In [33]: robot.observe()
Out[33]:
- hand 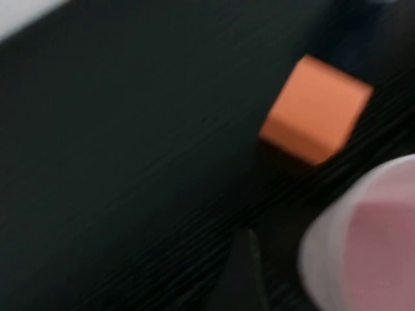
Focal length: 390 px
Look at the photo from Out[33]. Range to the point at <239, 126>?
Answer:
About 255 mm from the camera.
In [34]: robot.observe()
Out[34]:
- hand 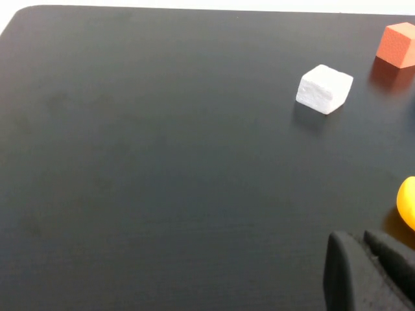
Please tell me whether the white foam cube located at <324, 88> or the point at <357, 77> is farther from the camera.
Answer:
The point at <357, 77> lies farther out.
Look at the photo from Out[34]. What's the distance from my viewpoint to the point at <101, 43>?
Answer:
Roughly 462 mm from the viewpoint.
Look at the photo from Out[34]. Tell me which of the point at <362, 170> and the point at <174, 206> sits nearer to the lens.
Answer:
The point at <174, 206> is closest.
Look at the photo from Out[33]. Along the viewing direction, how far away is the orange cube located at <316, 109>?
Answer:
Close to 218 mm.
